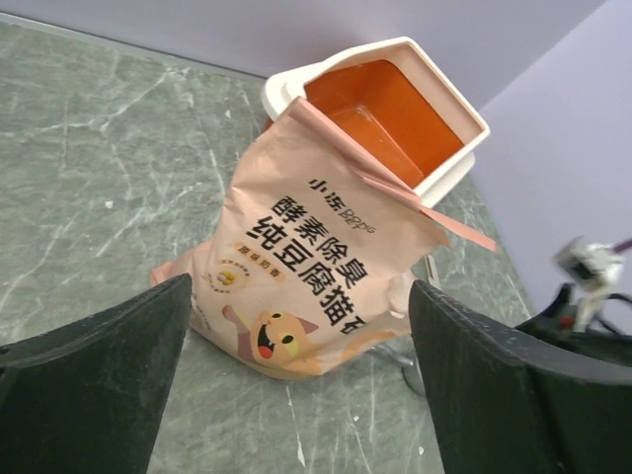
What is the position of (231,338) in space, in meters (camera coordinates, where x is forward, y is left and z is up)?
(0.374, 0.080, -0.096)

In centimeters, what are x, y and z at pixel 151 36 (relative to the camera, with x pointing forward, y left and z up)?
(60.5, 25.8, 32.2)

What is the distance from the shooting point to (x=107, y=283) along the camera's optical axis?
41.2cm

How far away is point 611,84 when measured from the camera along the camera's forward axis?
0.721m

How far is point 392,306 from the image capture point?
0.320 m

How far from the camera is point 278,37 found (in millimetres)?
663

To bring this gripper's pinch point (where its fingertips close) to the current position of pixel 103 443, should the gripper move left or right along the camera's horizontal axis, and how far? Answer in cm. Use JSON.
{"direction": "left", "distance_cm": 4.3}

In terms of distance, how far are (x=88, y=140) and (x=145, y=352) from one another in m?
0.465

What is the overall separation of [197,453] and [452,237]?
0.594 meters

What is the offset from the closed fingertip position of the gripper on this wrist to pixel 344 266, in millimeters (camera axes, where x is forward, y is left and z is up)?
(192, -32, -6)

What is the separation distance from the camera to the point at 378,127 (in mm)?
808

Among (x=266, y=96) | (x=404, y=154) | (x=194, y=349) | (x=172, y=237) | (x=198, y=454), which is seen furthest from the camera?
(x=404, y=154)

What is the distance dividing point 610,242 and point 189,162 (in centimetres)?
76.6

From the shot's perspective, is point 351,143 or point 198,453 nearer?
point 351,143

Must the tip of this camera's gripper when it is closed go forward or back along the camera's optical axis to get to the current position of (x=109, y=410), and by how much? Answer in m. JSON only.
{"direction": "back", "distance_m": 0.058}

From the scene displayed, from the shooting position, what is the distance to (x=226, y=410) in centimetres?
41.3

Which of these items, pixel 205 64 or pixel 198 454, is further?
pixel 205 64

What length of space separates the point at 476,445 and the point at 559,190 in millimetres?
867

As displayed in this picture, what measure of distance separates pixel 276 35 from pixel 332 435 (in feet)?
2.047

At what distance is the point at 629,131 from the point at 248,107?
690 millimetres

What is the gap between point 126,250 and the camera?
17.31 inches

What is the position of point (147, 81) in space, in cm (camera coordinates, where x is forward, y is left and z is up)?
(57.0, 24.8, 23.5)

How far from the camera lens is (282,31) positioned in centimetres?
65.3

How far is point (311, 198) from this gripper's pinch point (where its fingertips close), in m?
0.163

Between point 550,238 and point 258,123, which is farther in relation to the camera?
point 550,238

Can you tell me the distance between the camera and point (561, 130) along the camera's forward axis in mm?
795

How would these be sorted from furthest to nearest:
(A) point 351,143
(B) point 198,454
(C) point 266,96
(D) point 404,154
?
(D) point 404,154 > (C) point 266,96 > (B) point 198,454 > (A) point 351,143
